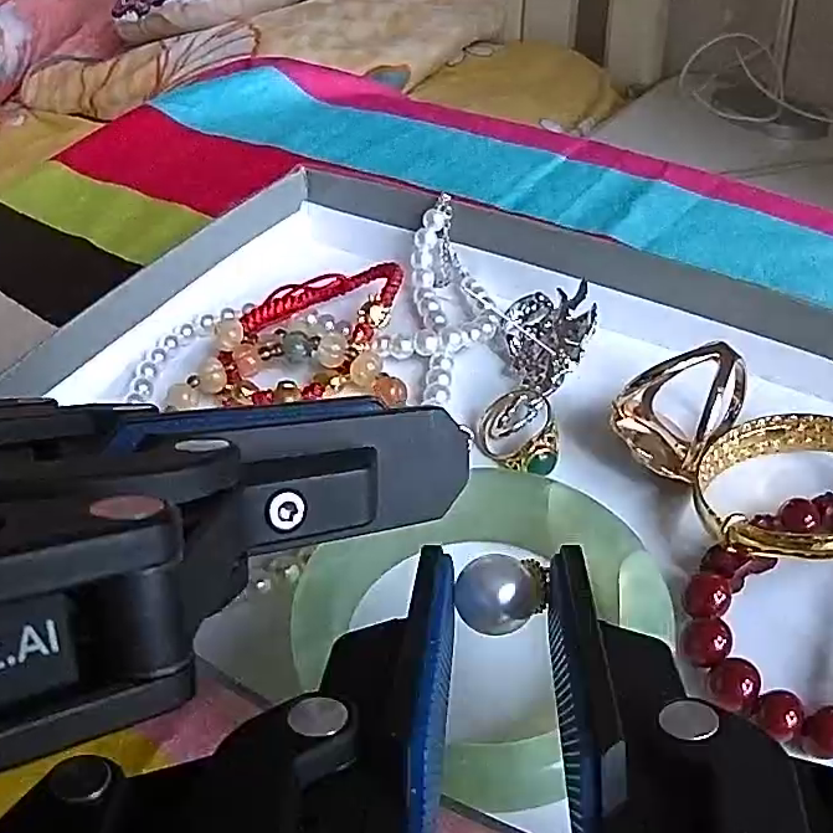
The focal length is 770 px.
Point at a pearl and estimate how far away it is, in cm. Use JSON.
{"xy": [493, 594], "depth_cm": 11.7}
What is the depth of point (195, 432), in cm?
10.5
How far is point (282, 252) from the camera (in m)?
0.260
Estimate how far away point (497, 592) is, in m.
0.117
